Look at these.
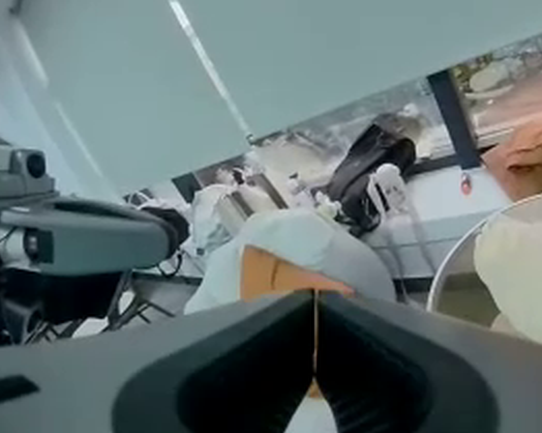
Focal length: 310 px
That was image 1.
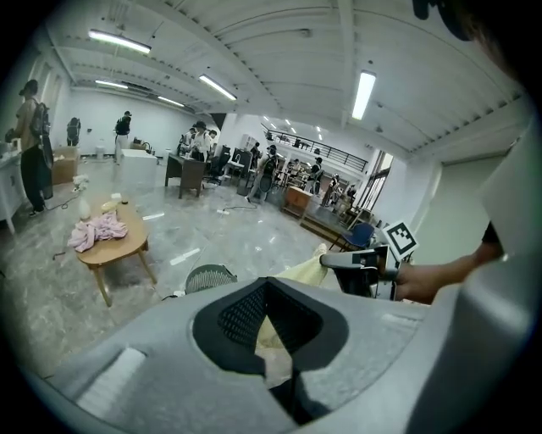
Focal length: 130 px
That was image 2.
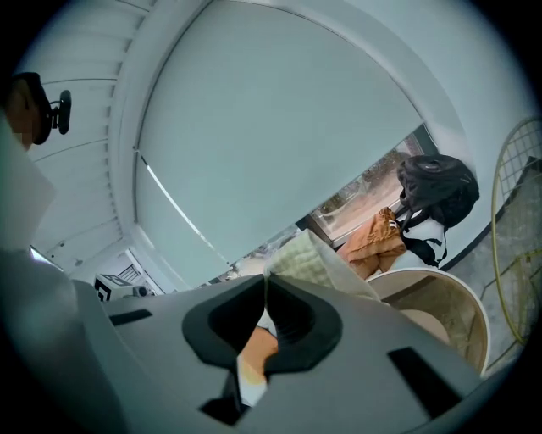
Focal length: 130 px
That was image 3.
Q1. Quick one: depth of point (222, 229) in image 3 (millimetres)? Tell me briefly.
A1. 1025 millimetres.

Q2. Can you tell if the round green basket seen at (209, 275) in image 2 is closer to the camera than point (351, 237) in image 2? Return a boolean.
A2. True

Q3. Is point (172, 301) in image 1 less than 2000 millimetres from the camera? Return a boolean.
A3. False

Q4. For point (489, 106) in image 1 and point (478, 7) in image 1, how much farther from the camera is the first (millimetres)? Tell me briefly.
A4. 507 millimetres, approximately.

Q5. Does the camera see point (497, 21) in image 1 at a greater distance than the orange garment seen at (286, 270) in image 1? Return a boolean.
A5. False

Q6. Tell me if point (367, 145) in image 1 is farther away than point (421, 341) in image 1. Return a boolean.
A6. True

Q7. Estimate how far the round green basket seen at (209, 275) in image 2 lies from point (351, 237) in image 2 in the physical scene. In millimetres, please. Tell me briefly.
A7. Around 2554 millimetres.

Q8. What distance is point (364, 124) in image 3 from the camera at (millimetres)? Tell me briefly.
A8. That's 434 millimetres.

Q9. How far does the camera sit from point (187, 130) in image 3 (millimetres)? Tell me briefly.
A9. Roughly 750 millimetres.

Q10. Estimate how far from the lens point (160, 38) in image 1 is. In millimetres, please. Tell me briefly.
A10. Maybe 1318 millimetres.

